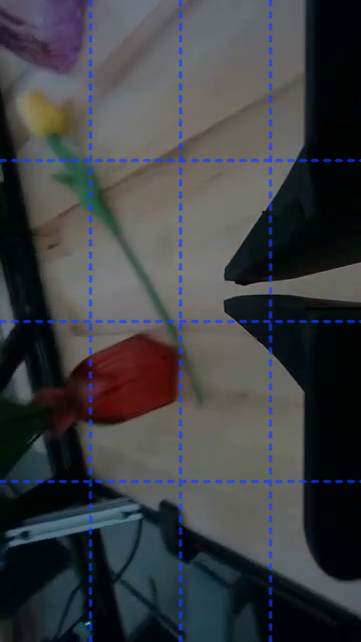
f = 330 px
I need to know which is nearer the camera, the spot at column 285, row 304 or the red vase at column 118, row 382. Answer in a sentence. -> Checking the spot at column 285, row 304 against the red vase at column 118, row 382, the one with less depth is the spot at column 285, row 304.
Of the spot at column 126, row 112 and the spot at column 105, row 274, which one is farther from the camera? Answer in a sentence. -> Out of the spot at column 105, row 274 and the spot at column 126, row 112, the one further from the camera is the spot at column 105, row 274.
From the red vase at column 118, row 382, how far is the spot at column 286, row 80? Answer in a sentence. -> The red vase at column 118, row 382 and the spot at column 286, row 80 sit about 219mm from each other.
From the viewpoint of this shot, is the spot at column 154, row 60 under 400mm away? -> Yes.
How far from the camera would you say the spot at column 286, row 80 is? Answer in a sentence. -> Seen from the camera, the spot at column 286, row 80 lies at a depth of 178mm.
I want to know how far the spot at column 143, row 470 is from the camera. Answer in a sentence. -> Along the camera's viewing axis, the spot at column 143, row 470 is 347mm out.
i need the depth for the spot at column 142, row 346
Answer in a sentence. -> Looking through the camera, the spot at column 142, row 346 is about 275mm away.
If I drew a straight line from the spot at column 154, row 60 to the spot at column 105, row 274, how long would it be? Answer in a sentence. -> The distance of the spot at column 154, row 60 from the spot at column 105, row 274 is about 176mm.
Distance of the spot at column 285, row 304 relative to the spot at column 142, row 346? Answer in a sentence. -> Measured in 3D, the distance from the spot at column 142, row 346 to the spot at column 285, row 304 is 217mm.
